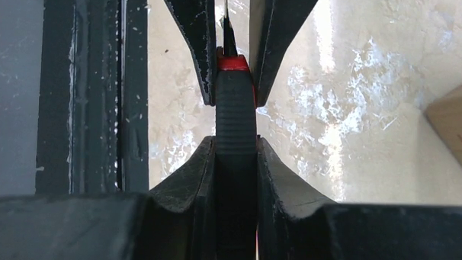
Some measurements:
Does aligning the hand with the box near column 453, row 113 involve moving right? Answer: Yes
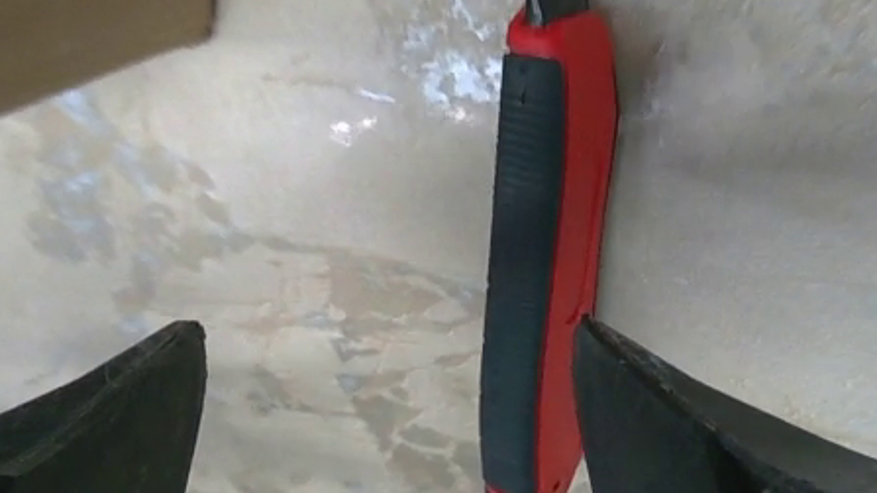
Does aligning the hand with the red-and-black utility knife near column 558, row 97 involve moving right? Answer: Yes
